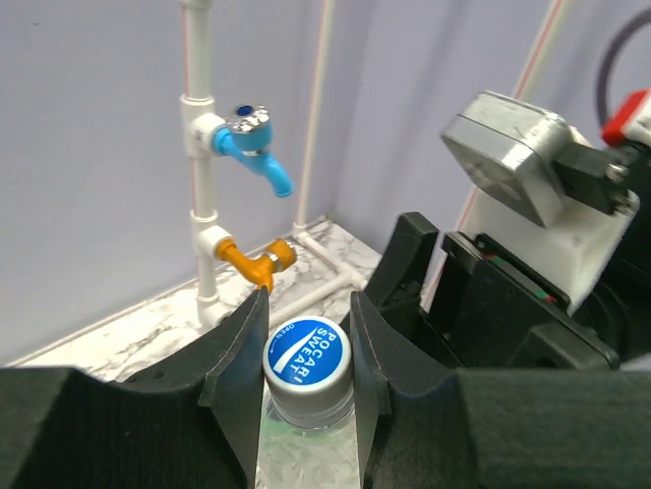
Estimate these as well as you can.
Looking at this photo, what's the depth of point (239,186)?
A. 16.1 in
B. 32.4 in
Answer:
B
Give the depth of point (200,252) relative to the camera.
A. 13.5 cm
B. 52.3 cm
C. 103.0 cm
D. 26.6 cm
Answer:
B
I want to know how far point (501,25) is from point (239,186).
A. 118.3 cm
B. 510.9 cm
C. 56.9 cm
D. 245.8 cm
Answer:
C
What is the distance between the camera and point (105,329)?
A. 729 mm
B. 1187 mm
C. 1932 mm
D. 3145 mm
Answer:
A
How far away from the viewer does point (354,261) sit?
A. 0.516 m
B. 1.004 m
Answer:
B
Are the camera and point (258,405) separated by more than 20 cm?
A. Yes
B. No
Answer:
B
